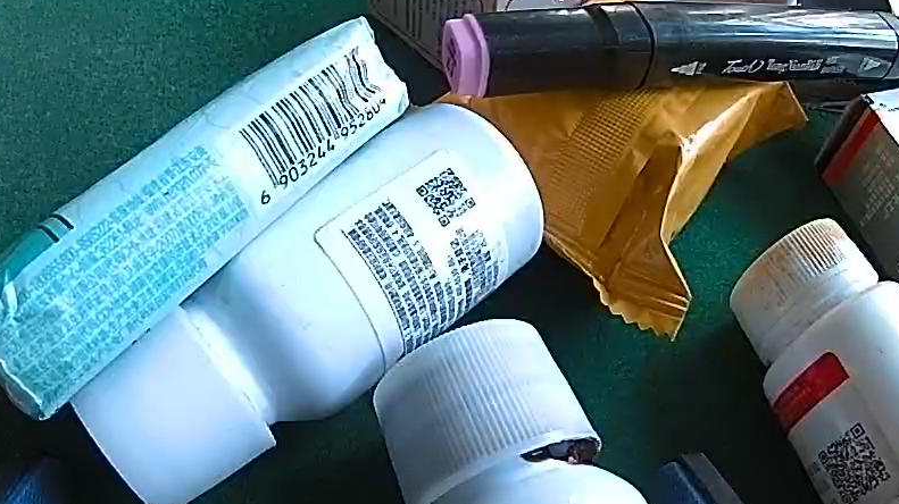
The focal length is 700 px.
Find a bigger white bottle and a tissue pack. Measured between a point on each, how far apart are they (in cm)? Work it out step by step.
Bigger white bottle: pixel (324, 304), depth ≈ 10.1 cm
Tissue pack: pixel (188, 213), depth ≈ 9.1 cm
Difference across the image ≈ 2.2 cm
Depth difference = 10.1 − 9.1 = 1.0 cm
Straight-line distance = √(difference across the image² + depth difference²) = √(2.2² + 1.0²) = 2.4 cm
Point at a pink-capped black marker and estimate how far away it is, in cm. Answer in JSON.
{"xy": [699, 49], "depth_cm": 12.0}
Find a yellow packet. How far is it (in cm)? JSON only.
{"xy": [631, 179], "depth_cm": 12.2}
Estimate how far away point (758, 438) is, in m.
0.121
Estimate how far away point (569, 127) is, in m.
0.128
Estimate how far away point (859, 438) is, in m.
0.093
